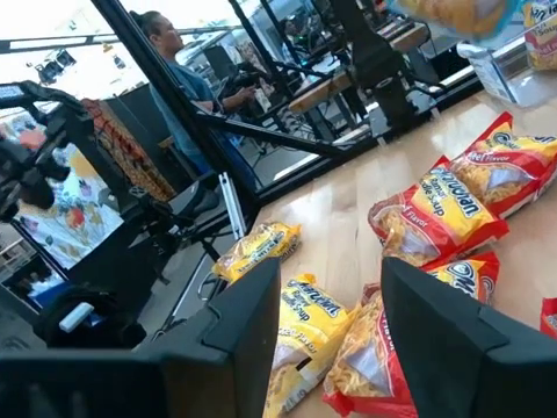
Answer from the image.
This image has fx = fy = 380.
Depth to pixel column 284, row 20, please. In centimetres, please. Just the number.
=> 311.0
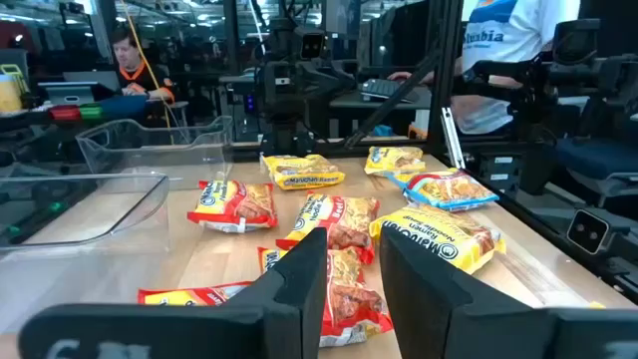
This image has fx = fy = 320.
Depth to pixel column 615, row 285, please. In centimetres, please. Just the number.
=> 35.0
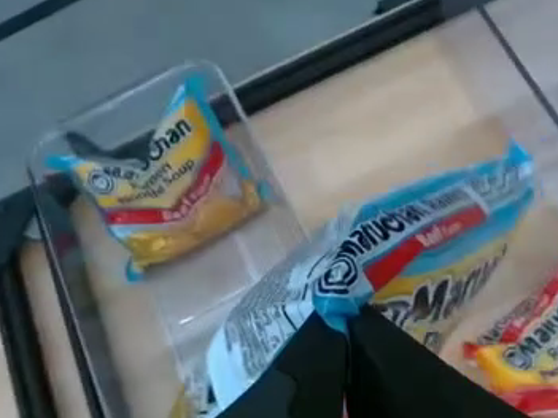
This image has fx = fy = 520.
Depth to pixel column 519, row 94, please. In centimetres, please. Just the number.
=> 43.2
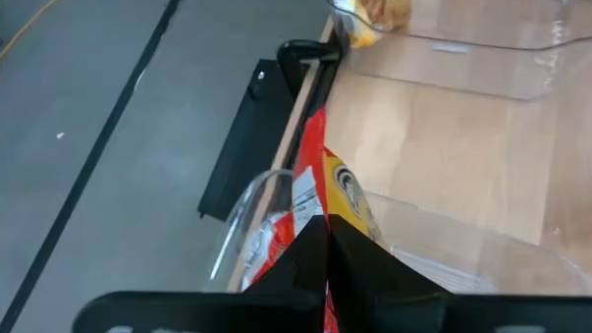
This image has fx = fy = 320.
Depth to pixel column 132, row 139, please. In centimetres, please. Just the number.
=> 149.1
